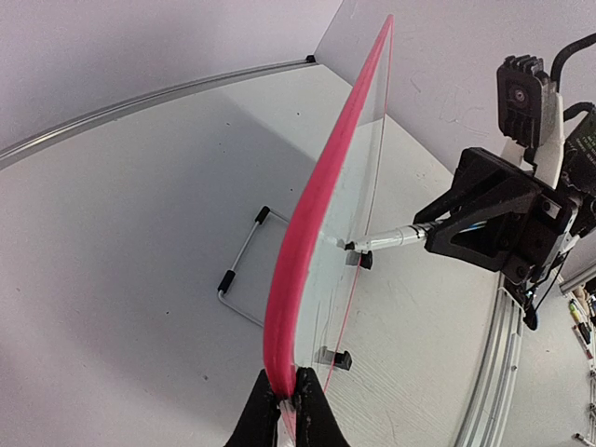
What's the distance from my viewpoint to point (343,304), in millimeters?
397 mm
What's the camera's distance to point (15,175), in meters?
0.304 m
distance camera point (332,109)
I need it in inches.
27.4 in
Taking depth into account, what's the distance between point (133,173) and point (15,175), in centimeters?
17.1 cm
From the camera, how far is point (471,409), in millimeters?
368 mm
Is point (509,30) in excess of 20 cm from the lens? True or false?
true
